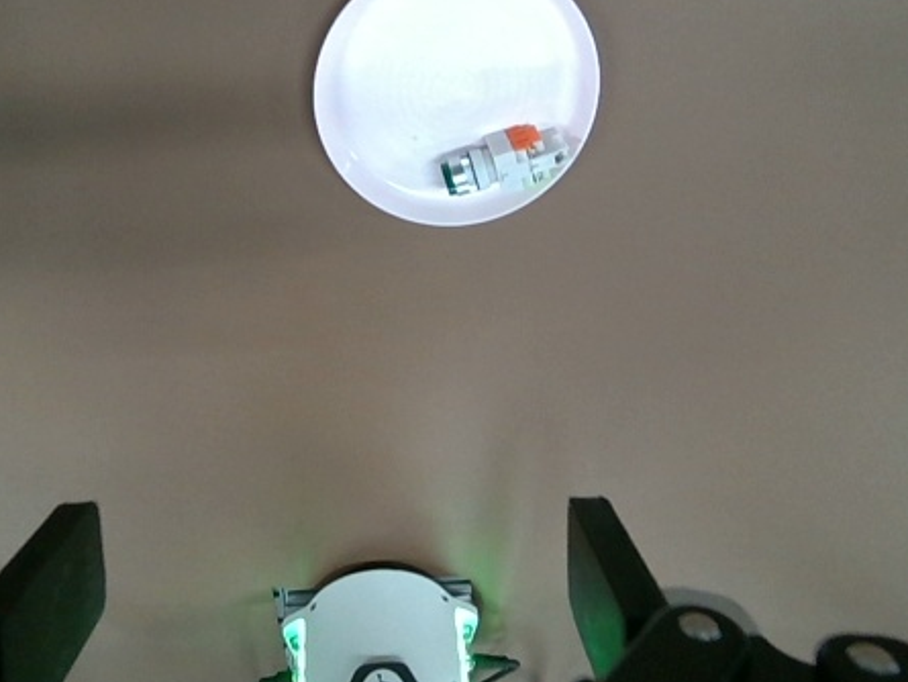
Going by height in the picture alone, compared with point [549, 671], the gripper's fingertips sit higher.
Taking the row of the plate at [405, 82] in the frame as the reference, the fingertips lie below it.
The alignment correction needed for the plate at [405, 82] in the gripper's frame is 2.5 cm right and 11.1 cm up.
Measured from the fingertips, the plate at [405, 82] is 38.3 cm away.
